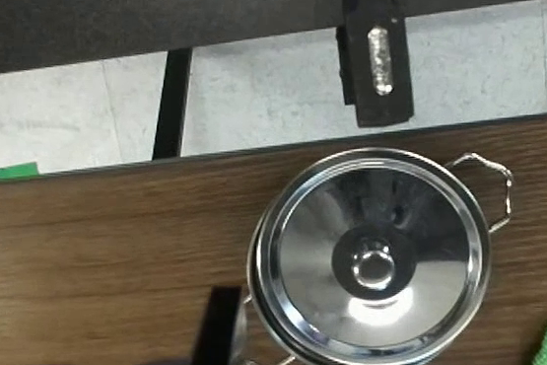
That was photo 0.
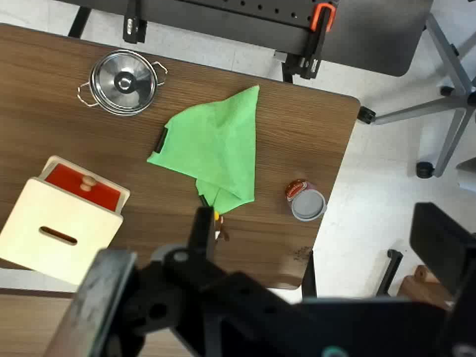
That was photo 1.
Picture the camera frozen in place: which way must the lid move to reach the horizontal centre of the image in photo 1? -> Right
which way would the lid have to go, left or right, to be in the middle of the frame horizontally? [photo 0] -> Left
